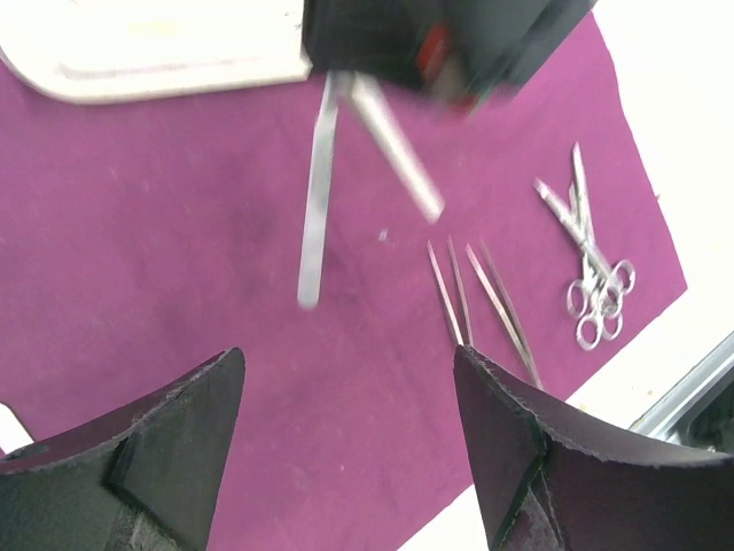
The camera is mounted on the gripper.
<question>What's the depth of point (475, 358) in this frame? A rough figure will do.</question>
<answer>13 centimeters</answer>
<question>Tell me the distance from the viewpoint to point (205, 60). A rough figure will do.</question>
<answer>25 centimeters</answer>
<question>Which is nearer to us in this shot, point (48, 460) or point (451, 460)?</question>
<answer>point (48, 460)</answer>
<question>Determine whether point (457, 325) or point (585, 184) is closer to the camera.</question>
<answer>point (457, 325)</answer>
